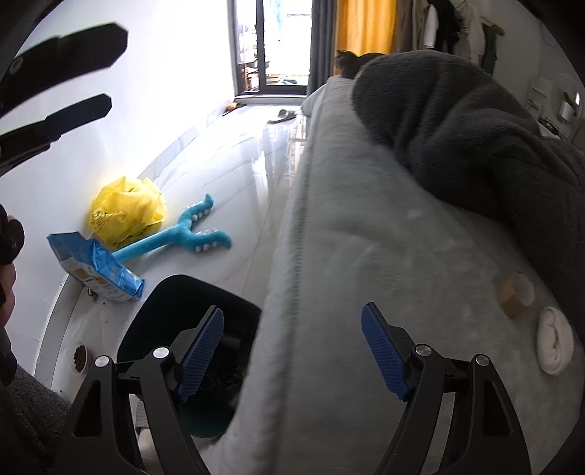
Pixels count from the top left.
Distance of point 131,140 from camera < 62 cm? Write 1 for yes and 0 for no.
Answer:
0
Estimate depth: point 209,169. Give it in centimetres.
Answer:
The depth is 105.3 cm.
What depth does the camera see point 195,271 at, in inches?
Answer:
Approximately 26.7 in.
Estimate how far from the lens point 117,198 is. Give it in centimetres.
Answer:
Depth: 67.2 cm.
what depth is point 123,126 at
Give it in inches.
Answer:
I'd estimate 27.9 in.
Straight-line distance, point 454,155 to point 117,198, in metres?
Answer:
The distance is about 0.995 m.
